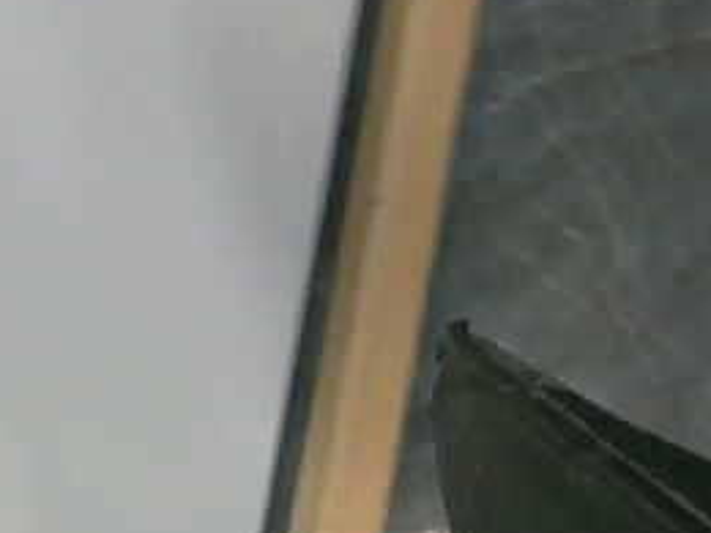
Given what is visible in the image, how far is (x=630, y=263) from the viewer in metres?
0.285

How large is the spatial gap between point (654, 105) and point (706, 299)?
0.149 feet

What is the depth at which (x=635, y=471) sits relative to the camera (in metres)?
0.104

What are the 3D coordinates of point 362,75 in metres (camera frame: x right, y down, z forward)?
(0.001, -0.045, 0.282)

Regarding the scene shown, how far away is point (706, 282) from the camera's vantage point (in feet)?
0.937

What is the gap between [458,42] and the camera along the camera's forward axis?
27.0 cm

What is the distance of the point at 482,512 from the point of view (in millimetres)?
134

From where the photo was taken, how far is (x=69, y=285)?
28.0 cm

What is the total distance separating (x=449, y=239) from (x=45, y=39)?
109mm

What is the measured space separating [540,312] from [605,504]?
0.604 feet

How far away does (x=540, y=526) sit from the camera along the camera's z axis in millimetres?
117

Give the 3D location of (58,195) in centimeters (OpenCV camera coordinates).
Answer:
(-7.2, -1.7, 28.1)

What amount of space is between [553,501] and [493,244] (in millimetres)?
173

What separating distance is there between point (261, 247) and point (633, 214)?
0.085 metres

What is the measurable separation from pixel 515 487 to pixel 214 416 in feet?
0.543

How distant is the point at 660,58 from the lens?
0.287 m

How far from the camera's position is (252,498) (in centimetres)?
28.0

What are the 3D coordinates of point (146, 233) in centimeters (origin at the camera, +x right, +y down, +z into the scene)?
(-5.1, -0.8, 28.1)
